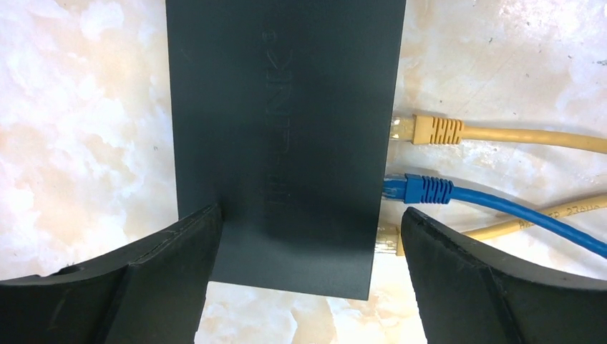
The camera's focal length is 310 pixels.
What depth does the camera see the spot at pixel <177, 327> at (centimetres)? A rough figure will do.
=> 10 cm
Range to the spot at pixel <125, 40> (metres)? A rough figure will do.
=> 0.16 m
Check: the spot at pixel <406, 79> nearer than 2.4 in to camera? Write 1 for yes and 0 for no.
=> 0
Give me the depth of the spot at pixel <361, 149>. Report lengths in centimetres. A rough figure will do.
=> 14 cm
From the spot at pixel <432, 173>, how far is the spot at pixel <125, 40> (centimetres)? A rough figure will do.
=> 18 cm
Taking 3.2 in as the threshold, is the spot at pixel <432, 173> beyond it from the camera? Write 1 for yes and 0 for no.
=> 1
